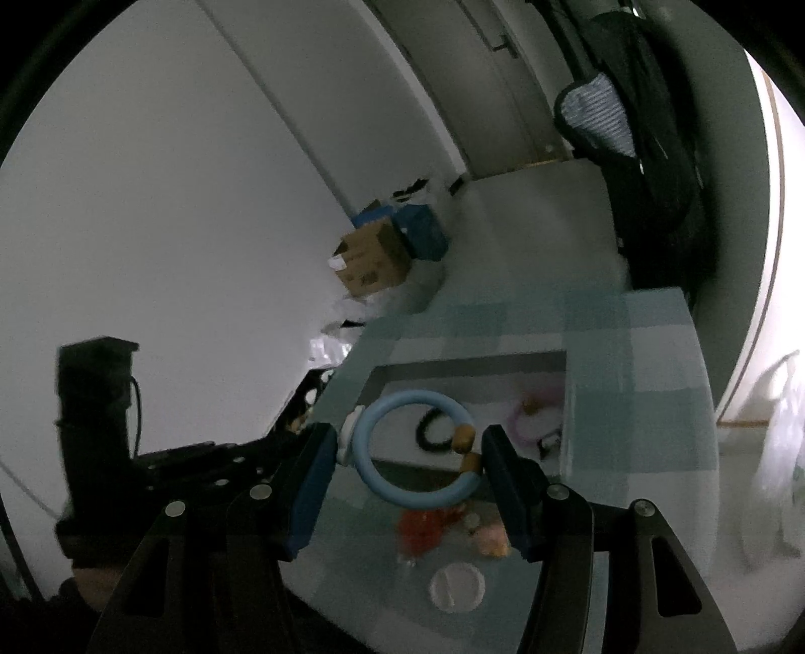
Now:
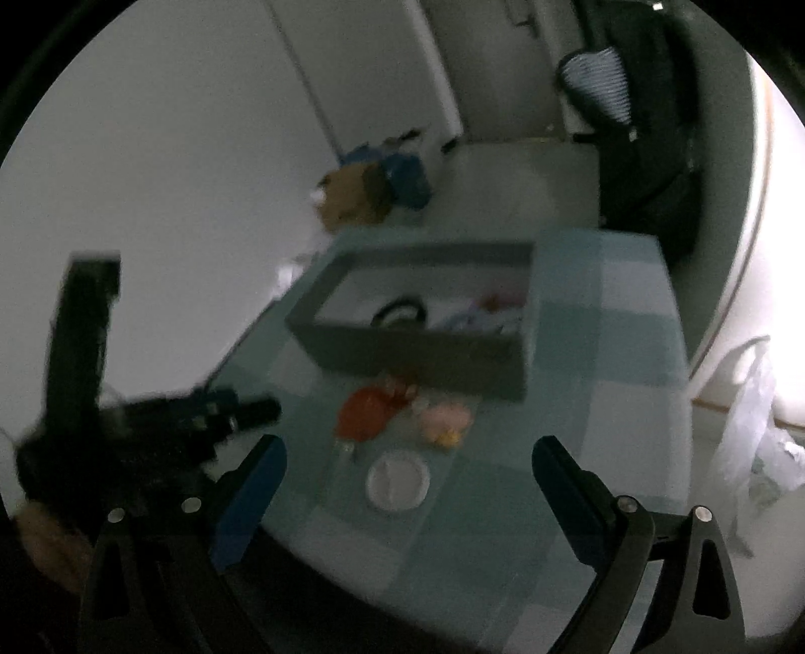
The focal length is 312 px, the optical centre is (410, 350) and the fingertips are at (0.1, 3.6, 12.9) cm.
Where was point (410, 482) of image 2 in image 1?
[468, 589]
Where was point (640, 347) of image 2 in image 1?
[674, 430]
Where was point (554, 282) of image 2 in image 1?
[588, 372]
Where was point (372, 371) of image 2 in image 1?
[423, 487]
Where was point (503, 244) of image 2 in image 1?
[537, 352]
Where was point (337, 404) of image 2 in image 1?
[394, 518]
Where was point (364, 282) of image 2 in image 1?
[403, 390]
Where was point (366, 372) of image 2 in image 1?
[416, 487]
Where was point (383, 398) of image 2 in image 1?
[438, 515]
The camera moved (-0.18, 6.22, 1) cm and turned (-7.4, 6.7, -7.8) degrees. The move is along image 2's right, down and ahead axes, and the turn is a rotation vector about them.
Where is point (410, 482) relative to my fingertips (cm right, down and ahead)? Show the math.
Match in image 1: (468, 589)
Lens distortion: too large to triangulate
Depth by eye ≈ 17.6 cm
Right of the camera ≈ 0.0 cm
Down from the camera ≈ 8.0 cm
From the fingertips = (right, down, depth) − fingertips = (0.0, 8.0, 17.6) − (0.1, 3.6, 12.9) = (-0.1, 4.4, 4.7) cm
Is that point where the fingertips would close? no
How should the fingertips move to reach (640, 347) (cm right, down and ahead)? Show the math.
Match in image 1: (674, 430)
Lens distortion: too large to triangulate
Depth by eye ≈ 18.1 cm
Right of the camera ≈ 16.6 cm
Down from the camera ≈ -0.2 cm
From the fingertips = (right, down, depth) − fingertips = (16.6, -0.2, 18.1) − (0.1, 3.6, 12.9) = (16.5, -3.8, 5.2) cm
Is that point where the fingertips would close? no
